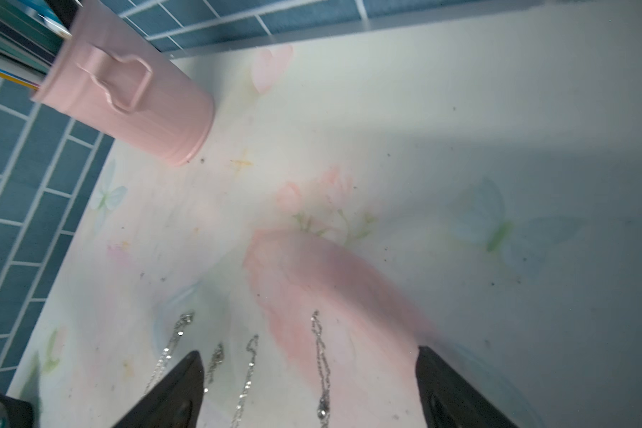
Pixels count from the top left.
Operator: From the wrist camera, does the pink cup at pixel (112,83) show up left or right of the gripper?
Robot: Left.
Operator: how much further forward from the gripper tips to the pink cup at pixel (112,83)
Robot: 0.151 m.
